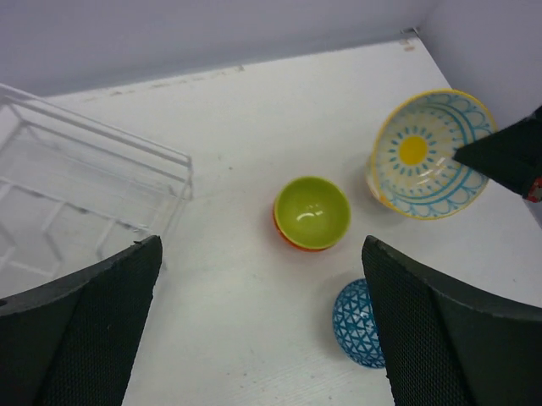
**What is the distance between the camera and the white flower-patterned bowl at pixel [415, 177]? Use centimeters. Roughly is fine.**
I'd estimate 35 centimeters.

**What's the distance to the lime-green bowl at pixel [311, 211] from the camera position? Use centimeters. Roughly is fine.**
Roughly 52 centimeters from the viewpoint.

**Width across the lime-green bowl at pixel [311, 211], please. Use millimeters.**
110 millimeters or so.

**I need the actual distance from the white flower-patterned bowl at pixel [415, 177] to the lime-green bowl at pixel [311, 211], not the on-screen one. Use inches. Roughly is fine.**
They're about 8 inches apart.

